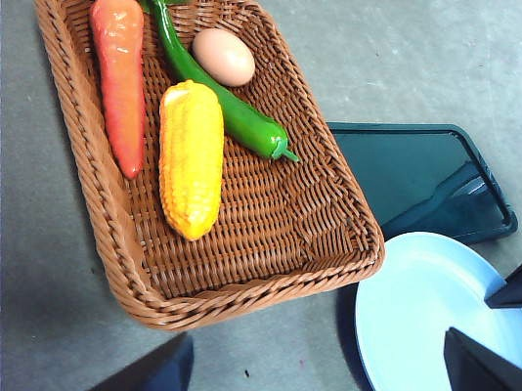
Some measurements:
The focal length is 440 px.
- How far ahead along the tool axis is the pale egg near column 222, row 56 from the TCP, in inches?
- About 12.5 in, forward only.
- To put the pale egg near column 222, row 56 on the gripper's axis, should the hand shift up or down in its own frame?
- In the gripper's frame, the vertical direction toward the pale egg near column 222, row 56 is up.
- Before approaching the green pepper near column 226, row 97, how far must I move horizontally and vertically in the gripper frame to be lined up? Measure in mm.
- Move the gripper 81 mm to the left and 49 mm up.
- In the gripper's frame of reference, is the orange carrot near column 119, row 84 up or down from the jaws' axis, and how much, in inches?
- The gripper should go 2.4 in up.
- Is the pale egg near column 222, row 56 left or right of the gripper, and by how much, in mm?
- Around 87 mm to the left.
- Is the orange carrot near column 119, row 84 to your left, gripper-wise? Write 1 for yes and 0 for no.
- 1
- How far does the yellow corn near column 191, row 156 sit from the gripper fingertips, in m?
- approx 0.221 m
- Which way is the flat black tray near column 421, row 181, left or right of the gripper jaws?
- Should be right.
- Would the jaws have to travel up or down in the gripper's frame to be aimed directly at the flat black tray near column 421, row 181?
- Move down.
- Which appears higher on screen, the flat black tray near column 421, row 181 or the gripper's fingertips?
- The flat black tray near column 421, row 181 is higher in the picture.
